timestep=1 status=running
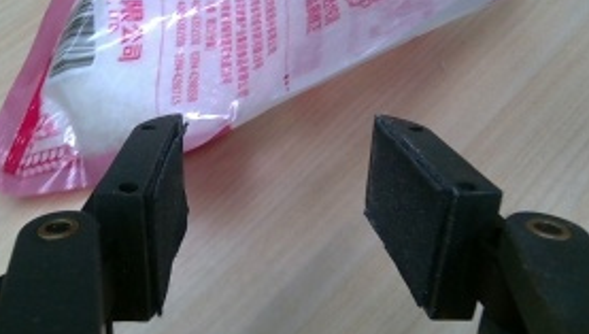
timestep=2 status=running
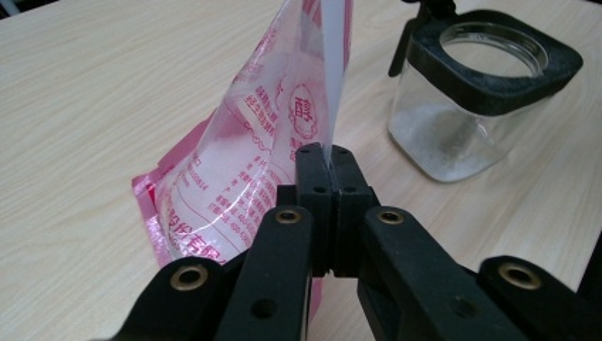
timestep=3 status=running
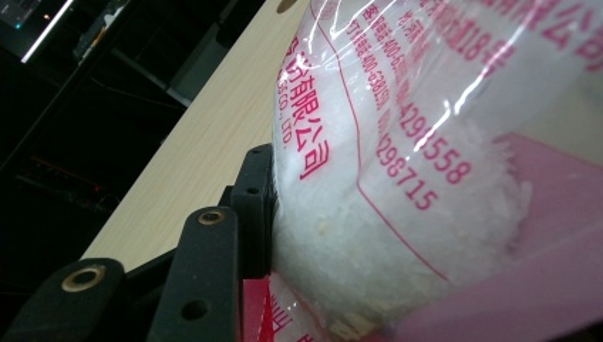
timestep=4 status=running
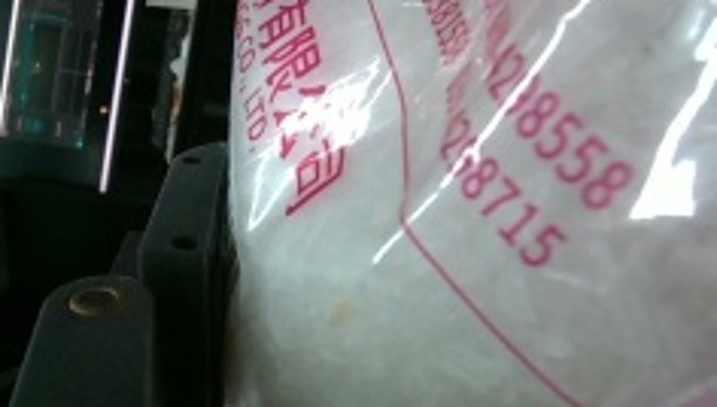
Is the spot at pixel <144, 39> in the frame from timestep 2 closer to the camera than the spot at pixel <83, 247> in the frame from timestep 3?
Yes.
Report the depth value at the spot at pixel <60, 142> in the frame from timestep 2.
24.7 cm.
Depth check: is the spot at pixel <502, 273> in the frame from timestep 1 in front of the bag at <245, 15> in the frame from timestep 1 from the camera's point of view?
Yes.
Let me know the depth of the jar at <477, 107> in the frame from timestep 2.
15.6 cm.
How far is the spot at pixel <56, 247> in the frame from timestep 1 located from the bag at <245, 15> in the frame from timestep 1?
10.8 cm.
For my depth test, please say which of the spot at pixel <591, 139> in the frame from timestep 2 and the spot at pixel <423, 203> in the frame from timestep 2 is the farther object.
The spot at pixel <591, 139> in the frame from timestep 2.
